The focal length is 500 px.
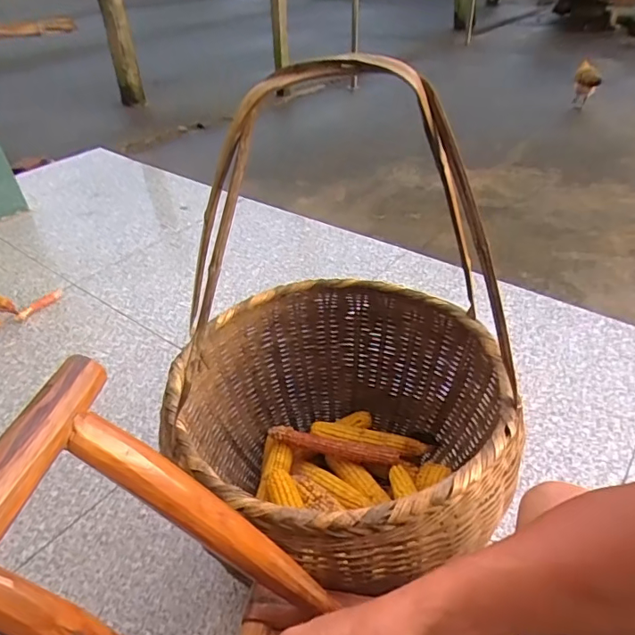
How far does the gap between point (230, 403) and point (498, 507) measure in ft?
1.788

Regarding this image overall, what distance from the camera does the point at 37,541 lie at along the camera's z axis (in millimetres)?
946

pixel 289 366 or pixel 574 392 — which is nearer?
pixel 289 366

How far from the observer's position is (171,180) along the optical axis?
2203 mm

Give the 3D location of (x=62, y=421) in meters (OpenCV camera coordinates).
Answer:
(-0.182, 0.074, 0.355)

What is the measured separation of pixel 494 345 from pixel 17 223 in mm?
1970

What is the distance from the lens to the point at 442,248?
6.332 ft

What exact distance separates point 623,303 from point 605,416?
667 millimetres

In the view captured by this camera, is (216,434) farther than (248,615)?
Yes

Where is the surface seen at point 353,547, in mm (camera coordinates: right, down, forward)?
(39, 250, 539)

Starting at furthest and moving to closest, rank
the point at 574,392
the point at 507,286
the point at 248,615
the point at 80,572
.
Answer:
the point at 507,286 → the point at 574,392 → the point at 80,572 → the point at 248,615

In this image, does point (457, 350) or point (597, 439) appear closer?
point (457, 350)

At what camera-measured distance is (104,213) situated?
78.78 inches

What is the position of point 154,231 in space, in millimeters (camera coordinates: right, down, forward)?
(-620, -328, 1888)

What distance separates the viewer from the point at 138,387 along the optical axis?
4.141 ft

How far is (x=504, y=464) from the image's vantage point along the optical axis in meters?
0.609

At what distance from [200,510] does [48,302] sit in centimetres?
140.0

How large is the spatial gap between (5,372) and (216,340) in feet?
2.579

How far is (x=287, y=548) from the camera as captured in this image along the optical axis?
0.542 m

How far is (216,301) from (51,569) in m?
0.834

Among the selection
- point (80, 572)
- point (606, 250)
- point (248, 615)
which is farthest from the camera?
point (606, 250)

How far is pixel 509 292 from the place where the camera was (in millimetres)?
1503

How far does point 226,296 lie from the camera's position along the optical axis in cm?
155.7
